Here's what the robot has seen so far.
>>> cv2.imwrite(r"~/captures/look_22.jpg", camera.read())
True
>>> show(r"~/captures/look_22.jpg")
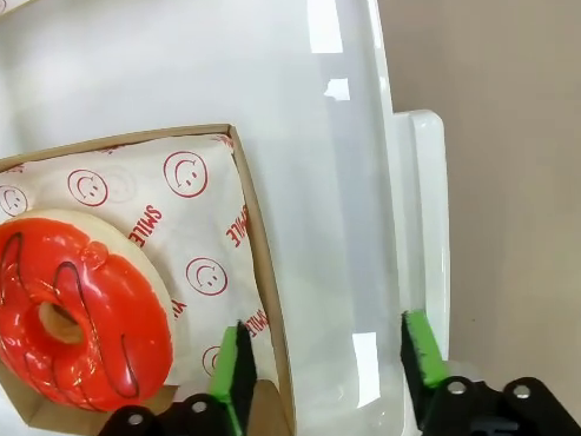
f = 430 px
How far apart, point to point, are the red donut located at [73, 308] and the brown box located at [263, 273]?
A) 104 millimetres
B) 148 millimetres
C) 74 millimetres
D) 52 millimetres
C
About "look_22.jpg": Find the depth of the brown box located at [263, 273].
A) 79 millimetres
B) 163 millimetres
B
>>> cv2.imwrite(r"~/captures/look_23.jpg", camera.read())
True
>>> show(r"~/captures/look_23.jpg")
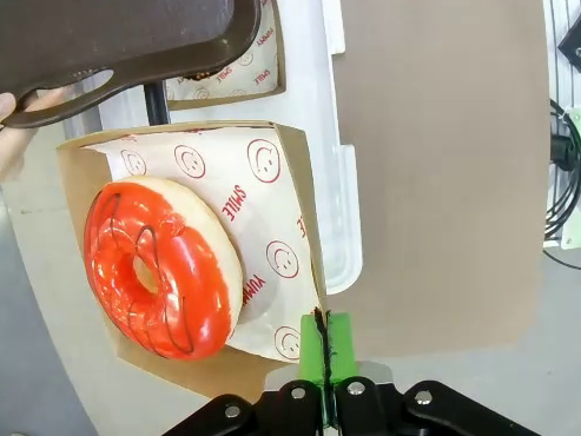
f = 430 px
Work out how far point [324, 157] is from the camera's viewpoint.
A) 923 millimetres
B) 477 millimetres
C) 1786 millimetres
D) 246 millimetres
B
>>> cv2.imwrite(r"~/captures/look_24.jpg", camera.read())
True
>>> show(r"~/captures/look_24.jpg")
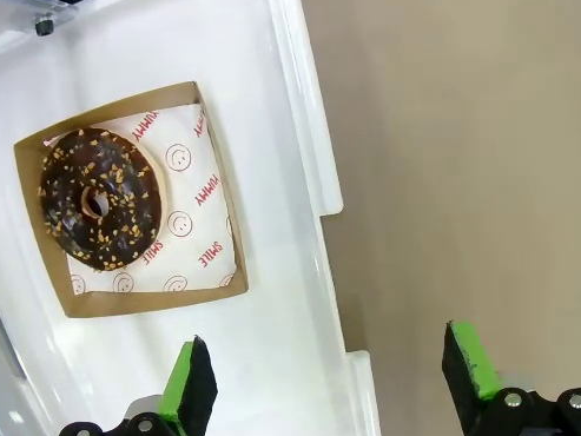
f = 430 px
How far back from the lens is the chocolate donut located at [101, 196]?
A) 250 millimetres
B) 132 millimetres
A
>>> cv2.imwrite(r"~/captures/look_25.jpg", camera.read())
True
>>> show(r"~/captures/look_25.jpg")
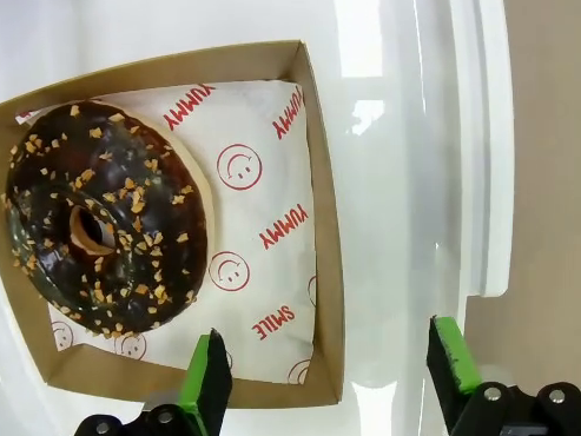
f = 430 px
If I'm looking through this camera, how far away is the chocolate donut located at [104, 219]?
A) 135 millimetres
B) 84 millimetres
A
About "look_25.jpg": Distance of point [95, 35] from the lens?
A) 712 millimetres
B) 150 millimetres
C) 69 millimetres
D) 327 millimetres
B
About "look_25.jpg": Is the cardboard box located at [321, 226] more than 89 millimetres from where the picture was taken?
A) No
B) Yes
B
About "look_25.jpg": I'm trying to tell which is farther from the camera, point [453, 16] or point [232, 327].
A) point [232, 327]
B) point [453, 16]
A
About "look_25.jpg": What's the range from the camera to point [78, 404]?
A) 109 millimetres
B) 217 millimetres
B
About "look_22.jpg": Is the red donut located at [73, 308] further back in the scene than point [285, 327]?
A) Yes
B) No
B
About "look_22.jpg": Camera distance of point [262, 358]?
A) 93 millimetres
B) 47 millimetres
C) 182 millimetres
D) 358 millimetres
C
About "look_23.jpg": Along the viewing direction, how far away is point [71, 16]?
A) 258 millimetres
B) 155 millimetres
A
